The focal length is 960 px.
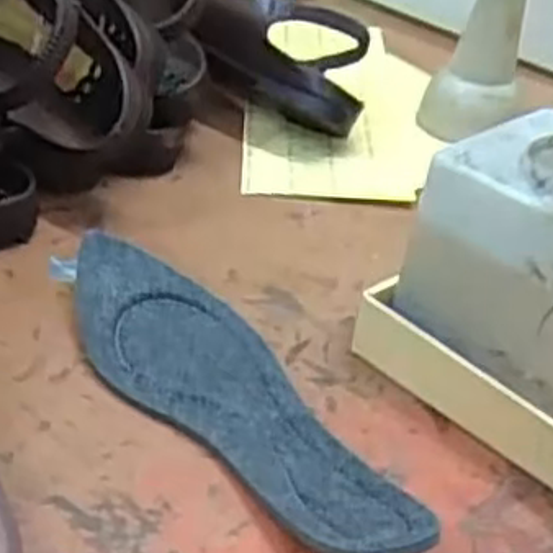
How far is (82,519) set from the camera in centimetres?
39.4

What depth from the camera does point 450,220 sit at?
47.2cm

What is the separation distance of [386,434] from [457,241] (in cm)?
9.8

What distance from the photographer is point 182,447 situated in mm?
435

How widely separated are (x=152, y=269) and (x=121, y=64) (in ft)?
0.405

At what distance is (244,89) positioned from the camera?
2.302ft

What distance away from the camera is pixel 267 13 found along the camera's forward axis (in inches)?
26.06

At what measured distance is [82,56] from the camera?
59.4cm

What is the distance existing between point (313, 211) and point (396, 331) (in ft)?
0.557

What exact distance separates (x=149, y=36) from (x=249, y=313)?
7.08 inches

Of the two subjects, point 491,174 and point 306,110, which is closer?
point 491,174

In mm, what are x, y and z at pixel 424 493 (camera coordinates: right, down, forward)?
(68, 100, 443)

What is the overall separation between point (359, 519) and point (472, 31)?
1.485 feet

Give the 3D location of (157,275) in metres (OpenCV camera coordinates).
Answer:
(-0.063, 0.000, 0.513)

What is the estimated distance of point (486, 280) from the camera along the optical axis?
464 millimetres

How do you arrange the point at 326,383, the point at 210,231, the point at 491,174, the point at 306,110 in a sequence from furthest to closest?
the point at 306,110
the point at 210,231
the point at 326,383
the point at 491,174

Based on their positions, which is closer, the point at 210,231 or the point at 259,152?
the point at 210,231

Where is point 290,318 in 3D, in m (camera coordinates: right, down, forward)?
(0.007, 0.024, 0.536)

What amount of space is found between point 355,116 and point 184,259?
7.32 inches

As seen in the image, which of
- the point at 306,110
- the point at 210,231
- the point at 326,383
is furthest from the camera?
the point at 306,110

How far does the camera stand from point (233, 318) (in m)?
0.509

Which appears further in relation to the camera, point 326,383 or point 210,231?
point 210,231

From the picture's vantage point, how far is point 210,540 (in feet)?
1.300
